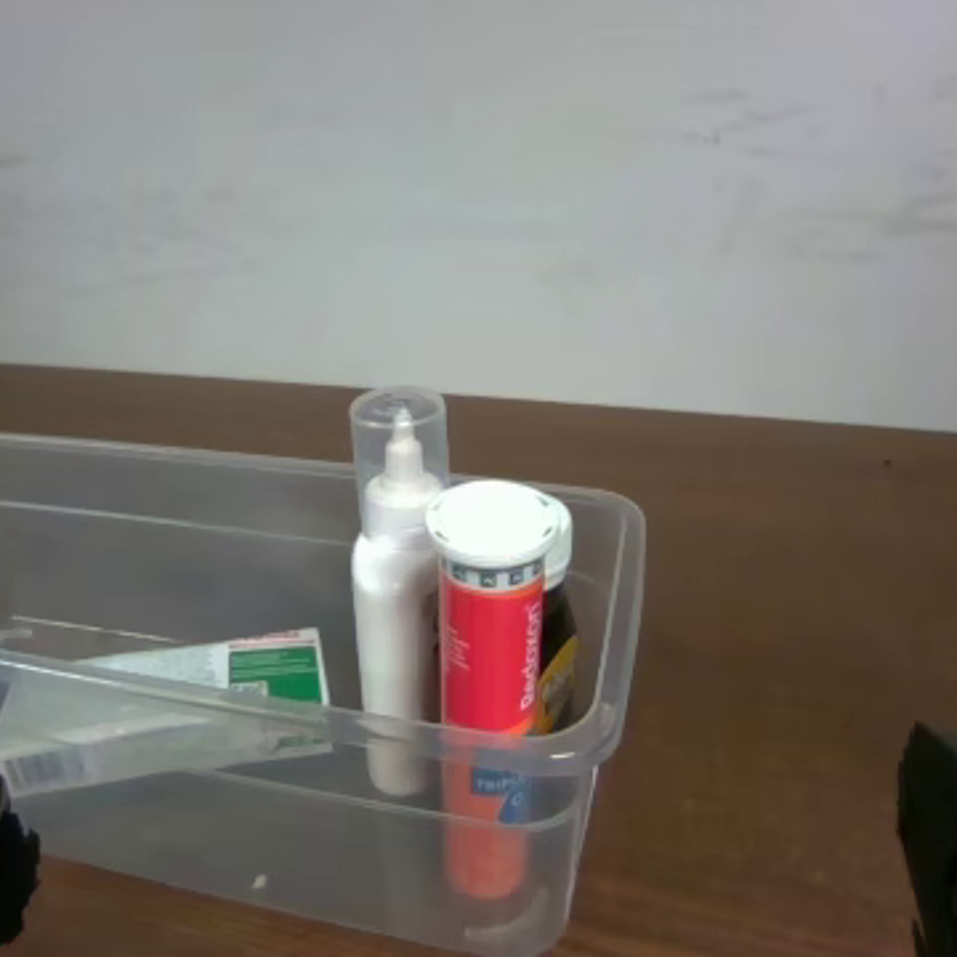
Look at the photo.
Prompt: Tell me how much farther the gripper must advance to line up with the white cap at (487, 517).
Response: 12.5 cm.

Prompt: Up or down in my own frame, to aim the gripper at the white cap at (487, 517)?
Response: Down.

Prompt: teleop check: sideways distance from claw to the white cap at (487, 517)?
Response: Right: 1.7 cm.

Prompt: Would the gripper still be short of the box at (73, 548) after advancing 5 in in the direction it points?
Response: Yep.

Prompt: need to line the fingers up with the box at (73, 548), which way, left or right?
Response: Left.

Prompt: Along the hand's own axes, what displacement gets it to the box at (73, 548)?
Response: Left: 15.9 cm, down: 12.2 cm, forward: 27.0 cm.

